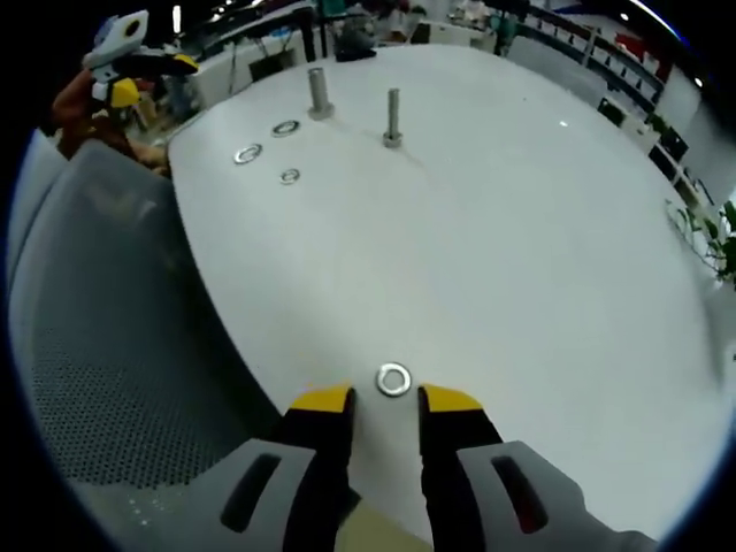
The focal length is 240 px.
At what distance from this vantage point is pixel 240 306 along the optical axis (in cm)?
15.4

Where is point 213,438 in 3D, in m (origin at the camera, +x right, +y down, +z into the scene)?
(-0.111, 0.108, 0.112)

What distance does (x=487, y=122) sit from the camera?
26.1cm

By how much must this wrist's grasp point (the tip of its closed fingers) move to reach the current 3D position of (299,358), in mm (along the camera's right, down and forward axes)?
(-51, -14, 14)

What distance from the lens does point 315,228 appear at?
0.180 m

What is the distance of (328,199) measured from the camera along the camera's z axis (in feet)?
0.632

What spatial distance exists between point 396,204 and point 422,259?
0.177ft

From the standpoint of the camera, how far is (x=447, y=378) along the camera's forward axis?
0.133 metres

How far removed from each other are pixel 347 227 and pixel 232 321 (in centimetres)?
11.0

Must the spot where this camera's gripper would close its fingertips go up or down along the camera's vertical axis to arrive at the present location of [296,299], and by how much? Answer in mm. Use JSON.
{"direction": "up", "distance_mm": 49}

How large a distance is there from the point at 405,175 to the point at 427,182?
2.1 centimetres

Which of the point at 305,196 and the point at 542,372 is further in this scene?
the point at 305,196

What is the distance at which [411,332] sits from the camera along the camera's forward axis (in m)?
0.145

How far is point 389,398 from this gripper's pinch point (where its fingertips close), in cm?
0.7

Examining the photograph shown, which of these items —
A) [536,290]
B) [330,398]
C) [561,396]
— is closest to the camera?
[330,398]

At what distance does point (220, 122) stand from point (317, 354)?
0.430 meters

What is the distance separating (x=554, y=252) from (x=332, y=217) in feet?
0.626

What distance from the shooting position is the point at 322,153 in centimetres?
22.2

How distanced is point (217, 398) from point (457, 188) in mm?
252

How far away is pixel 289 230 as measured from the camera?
180 mm

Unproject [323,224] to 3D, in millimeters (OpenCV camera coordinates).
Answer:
(-41, -43, 181)

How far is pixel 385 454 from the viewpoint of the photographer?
11.4cm

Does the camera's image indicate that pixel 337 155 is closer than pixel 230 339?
No

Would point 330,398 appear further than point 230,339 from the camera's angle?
No

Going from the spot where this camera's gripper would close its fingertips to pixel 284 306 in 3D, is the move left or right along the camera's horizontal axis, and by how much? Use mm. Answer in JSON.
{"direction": "left", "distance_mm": 65}

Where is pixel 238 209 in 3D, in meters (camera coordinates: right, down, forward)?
(-0.128, -0.066, 0.193)

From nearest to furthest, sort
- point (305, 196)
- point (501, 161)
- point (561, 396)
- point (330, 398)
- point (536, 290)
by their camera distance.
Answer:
1. point (330, 398)
2. point (561, 396)
3. point (536, 290)
4. point (305, 196)
5. point (501, 161)
